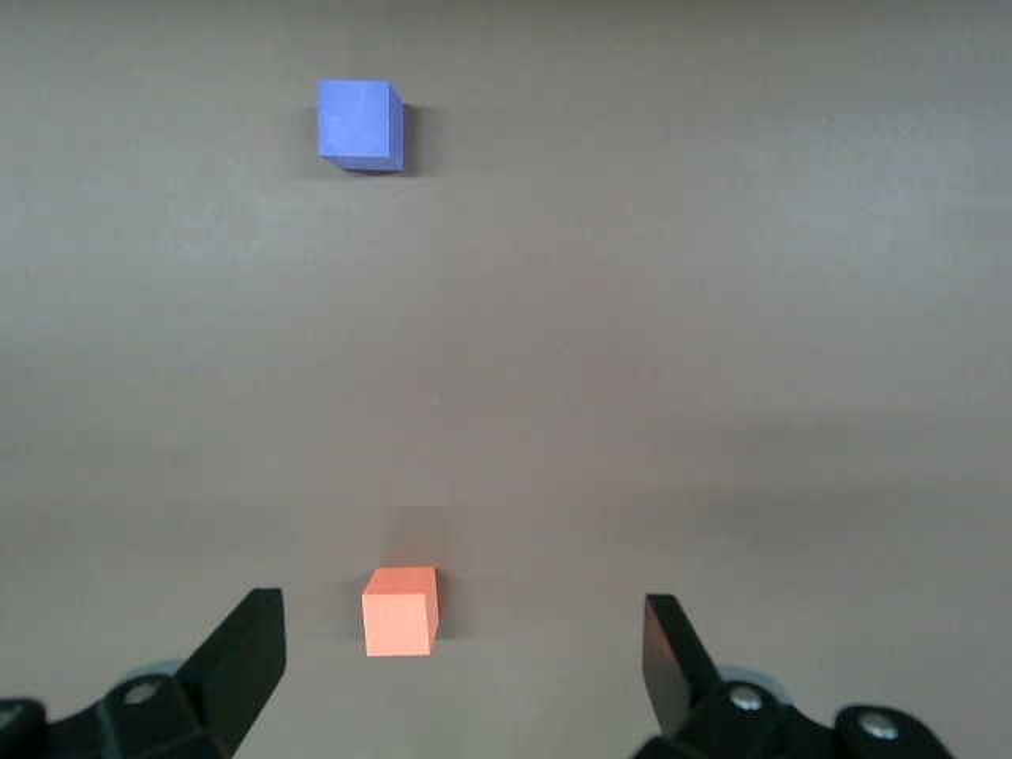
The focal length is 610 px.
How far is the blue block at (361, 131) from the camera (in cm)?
49.2
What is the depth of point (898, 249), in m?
0.57
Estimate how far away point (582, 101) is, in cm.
55.4
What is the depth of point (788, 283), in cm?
57.6
